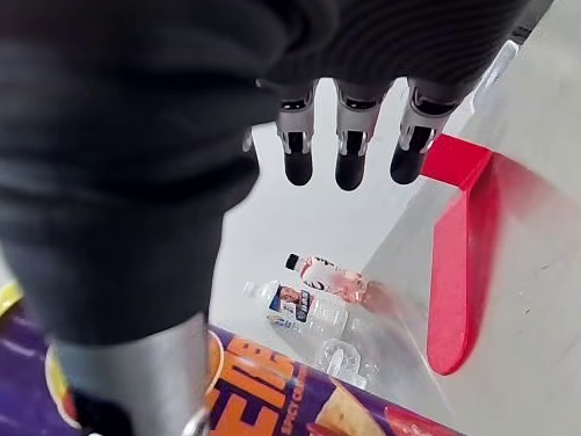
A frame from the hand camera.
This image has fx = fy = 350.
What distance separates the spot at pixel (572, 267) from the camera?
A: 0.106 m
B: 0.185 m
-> B: 0.185 m
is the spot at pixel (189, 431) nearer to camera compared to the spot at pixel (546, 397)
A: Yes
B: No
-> A: Yes
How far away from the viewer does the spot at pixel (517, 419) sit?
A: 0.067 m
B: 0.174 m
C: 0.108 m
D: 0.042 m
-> B: 0.174 m
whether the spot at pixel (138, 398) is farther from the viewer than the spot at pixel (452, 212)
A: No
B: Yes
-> A: No
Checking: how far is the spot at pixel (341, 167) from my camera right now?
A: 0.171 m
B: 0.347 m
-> A: 0.171 m
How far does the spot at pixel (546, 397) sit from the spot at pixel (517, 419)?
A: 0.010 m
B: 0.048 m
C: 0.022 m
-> C: 0.022 m
